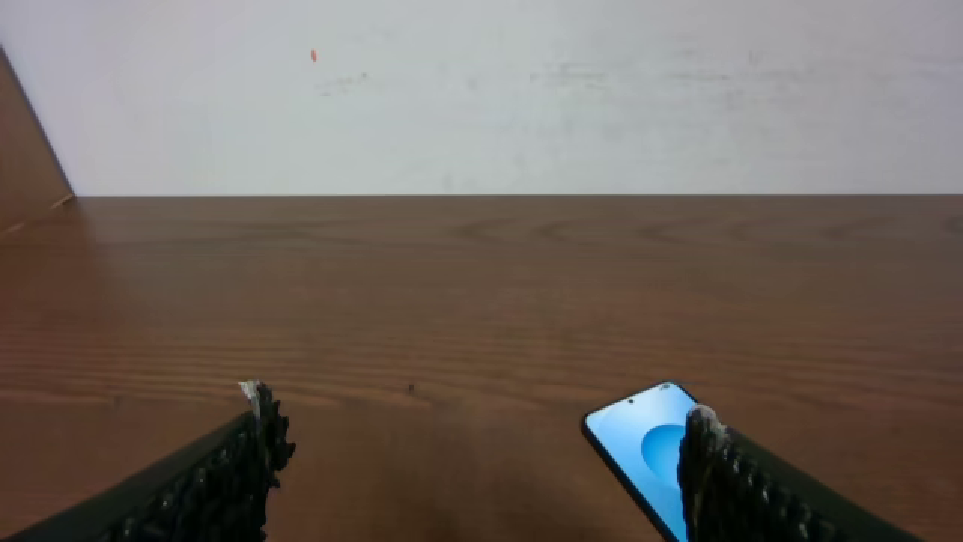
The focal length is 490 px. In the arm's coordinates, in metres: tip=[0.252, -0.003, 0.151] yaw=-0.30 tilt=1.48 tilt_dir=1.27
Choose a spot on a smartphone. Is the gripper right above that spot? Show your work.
Smartphone: at (634, 429)
Spot straight below the gripper: below the image
Error right in the image ~ 0.087 m
Error up in the image ~ 0.137 m
Image right, in the arm's axes = (cos(yaw), sin(yaw)) = (cos(-0.30), sin(-0.30)) = (0.955, -0.296)
Image up, in the arm's axes = (-sin(yaw), cos(yaw)) = (0.296, 0.955)
Move = error right * image right + error up * image up = 0.087 * (0.955, -0.296) + 0.137 * (0.296, 0.955) = (0.124, 0.105) m
New position = tip + move = (0.252, -0.003) + (0.124, 0.105) = (0.376, 0.102) m
Length of the move = sqrt(0.124**2 + 0.105**2) = 0.162 m
Lined up (within 0.02 m)? 0.162 >= 0.02, so no
